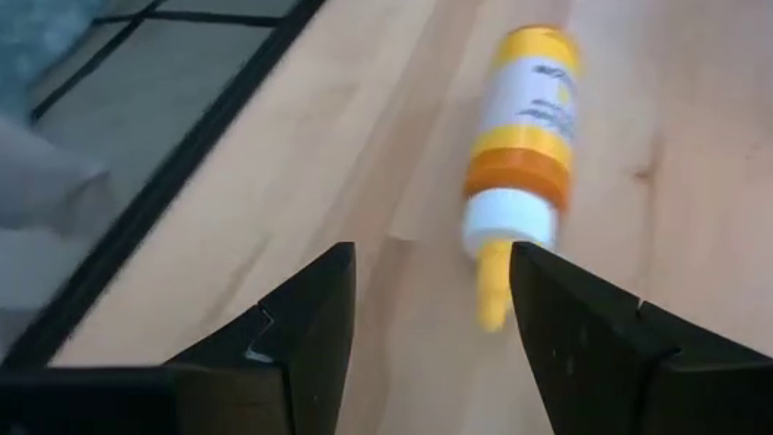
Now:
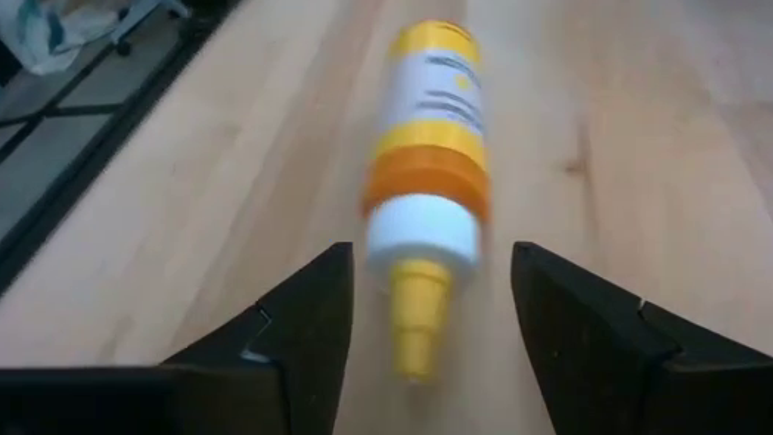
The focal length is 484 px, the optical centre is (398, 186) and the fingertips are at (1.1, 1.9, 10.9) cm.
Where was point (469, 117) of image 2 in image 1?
[562, 126]
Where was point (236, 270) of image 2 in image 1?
[349, 218]
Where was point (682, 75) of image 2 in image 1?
[768, 102]
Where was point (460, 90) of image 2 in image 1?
[558, 99]
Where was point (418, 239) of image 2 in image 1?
[503, 226]
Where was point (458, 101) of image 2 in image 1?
[554, 109]
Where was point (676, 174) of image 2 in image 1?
[734, 197]
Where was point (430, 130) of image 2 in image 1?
[525, 135]
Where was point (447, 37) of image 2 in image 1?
[551, 46]
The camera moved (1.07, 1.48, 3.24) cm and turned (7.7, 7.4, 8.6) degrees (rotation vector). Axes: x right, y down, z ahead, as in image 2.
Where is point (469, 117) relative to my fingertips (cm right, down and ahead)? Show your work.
Same point in image 1: (562, 126)
Lens distortion: small
With the camera's turn undone = (562, 126) rotated by (-7.7, -7.4, -8.6) degrees = (488, 174)
Shift in y = 174 - 117 = 57 px
Pixels from centre = 174 - 186 = -12 px
Depth = (focal length · move down - pixels from centre · move ahead) / shift = (484 · 1.48 - (-12) · 3.24) / 57 = (716.32 - (-38.88)) / 57 = 755.2 / 57 = 13.2 cm
Right of the camera = (x - centre x) · depth / focal length = (469 - 398) · 13.2 / 484 = 1.9 cm
Down from the camera = (y - centre y) · depth / focal length = (117 - 186) · 13.2 / 484 = -1.9 cm
Offset = (right, down, depth) - fingertips = (1.9, -1.9, 13.2) - (1.1, 1.9, 10.9) = (0.8, -3.8, 2.3) cm
Would the fingertips close on that exact spot? no
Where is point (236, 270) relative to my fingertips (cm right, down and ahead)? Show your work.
Same point in image 1: (349, 218)
Lens distortion: small
With the camera's turn undone = (349, 218) rotated by (-7.7, -7.4, -8.6) degrees = (294, 298)
Shift in x = 294 - 236 = 58 px
Pixels from centre = 294 - 398 = -104 px
Depth = (focal length · move right - pixels from centre · move ahead) / shift = (484 · 1.07 - (-104) · 3.24) / 58 = (517.88 - (-336.96)) / 58 = 854.84 / 58 = 14.7 cm
Right of the camera = (x - centre x) · depth / focal length = (236 - 398) · 14.7 / 484 = -4.9 cm
Down from the camera = (y - centre y) · depth / focal length = (270 - 186) · 14.7 / 484 = 2.6 cm
Offset = (right, down, depth) - fingertips = (-4.9, 2.6, 14.7) - (1.1, 1.9, 10.9) = (-6.0, 0.7, 3.8) cm
Would the fingertips close on that exact spot? no
